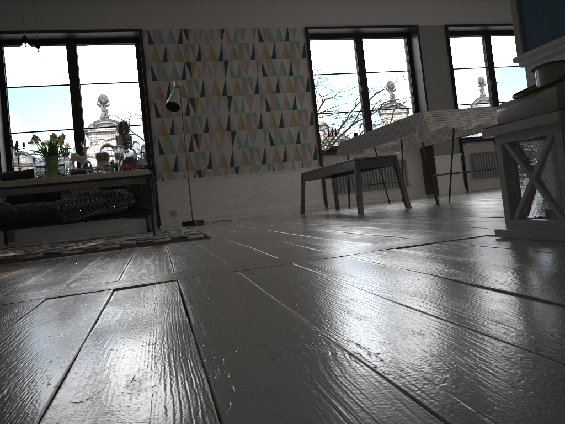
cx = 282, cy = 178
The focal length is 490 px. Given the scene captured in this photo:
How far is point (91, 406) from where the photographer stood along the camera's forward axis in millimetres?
475

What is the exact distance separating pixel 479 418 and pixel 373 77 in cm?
4272

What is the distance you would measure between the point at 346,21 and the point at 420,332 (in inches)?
281

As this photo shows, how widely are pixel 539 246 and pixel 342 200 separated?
6.15 m

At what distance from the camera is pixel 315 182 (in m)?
6.92

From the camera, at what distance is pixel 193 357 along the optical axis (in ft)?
1.98

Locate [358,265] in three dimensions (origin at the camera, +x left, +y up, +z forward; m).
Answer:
(-0.19, -0.21, 1.19)

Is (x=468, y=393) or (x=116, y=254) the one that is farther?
(x=116, y=254)

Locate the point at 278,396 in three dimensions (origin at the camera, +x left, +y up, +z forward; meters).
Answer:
(0.00, -0.20, 0.45)

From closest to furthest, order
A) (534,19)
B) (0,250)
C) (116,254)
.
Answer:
(534,19) → (116,254) → (0,250)

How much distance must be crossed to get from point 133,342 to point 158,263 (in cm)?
109

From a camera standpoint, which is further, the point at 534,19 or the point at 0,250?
the point at 0,250

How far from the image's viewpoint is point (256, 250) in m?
1.83

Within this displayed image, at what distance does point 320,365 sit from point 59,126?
38193mm

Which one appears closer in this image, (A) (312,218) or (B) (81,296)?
(B) (81,296)

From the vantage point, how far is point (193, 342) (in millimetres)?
668

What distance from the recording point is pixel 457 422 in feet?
1.20

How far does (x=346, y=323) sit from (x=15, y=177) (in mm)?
5127

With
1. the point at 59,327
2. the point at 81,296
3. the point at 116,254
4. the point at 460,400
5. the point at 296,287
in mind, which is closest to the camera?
the point at 460,400

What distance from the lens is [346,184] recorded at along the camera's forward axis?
7312 mm

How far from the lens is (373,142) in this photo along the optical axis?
493cm

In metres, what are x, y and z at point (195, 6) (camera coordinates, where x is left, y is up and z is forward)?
(1.19, 2.35, 6.67)

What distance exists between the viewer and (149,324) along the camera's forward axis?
2.64ft
